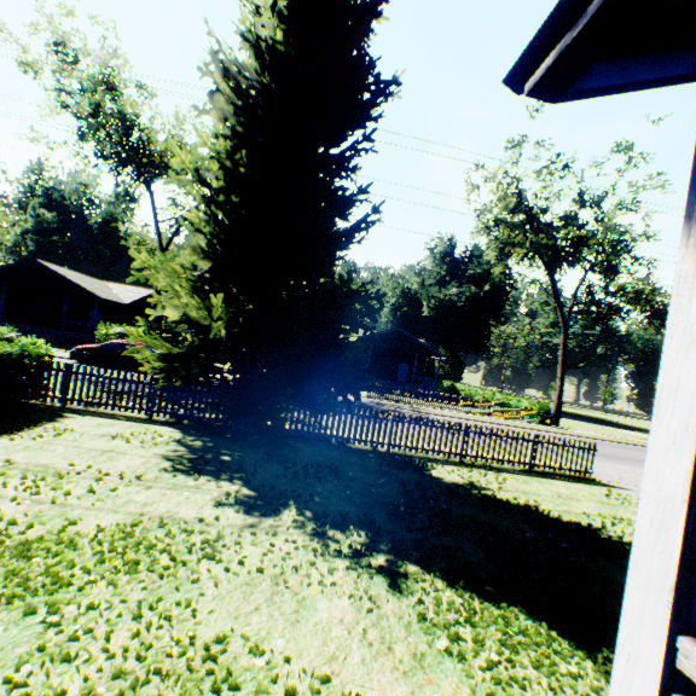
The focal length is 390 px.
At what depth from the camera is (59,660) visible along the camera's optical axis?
10.5ft

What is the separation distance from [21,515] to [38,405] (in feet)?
25.5

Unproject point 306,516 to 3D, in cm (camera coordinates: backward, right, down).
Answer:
(-669, -72, 294)

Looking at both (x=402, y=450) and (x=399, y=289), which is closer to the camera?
(x=402, y=450)

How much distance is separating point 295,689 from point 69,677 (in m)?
1.78

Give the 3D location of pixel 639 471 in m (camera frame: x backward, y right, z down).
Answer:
(-16.06, 12.39, 5.26)

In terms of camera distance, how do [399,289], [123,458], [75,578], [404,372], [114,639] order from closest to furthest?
1. [114,639]
2. [75,578]
3. [123,458]
4. [404,372]
5. [399,289]

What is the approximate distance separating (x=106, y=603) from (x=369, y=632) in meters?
2.70

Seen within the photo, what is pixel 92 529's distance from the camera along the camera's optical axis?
521 centimetres

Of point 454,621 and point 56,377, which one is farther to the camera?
point 56,377

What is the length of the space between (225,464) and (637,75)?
8.97m

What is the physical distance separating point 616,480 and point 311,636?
1441 centimetres

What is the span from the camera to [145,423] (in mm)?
11279

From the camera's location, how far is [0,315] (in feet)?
110

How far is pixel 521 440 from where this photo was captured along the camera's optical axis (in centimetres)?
1319

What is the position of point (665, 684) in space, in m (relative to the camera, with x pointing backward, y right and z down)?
(-1.32, 1.12, 1.19)

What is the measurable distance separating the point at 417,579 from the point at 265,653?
234 centimetres

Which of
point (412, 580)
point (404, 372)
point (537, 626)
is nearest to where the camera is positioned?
point (537, 626)

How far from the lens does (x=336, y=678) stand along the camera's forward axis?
134 inches

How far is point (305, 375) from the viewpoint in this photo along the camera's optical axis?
10866 mm

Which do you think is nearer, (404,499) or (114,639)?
(114,639)

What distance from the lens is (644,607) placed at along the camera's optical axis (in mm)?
1421

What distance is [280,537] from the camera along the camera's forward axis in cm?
583
